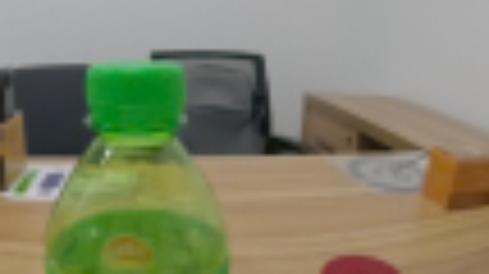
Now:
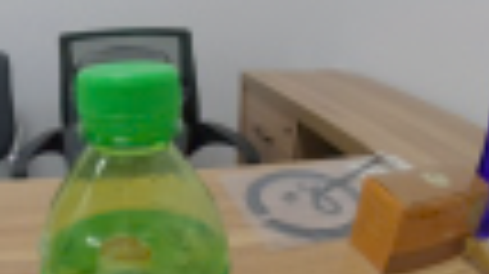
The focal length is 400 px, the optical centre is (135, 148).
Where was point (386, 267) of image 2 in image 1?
[449, 202]
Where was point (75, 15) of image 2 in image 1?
[155, 36]
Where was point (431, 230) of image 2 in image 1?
[472, 180]
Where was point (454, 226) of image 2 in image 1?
[486, 180]
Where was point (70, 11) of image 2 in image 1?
[151, 32]
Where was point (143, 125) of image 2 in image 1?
moved
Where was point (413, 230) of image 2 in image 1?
[462, 178]
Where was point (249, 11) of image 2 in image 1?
[306, 40]
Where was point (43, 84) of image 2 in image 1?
hidden
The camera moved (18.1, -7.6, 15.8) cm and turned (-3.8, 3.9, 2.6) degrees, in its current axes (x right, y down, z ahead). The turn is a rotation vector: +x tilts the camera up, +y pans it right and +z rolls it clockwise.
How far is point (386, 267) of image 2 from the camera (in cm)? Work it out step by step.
Match in image 1: (449, 202)
Lens distortion: too large to triangulate
Estimated depth: about 28.7 cm
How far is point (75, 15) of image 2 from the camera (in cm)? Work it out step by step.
Match in image 1: (155, 36)
Lens distortion: too large to triangulate
Estimated depth: about 148.2 cm
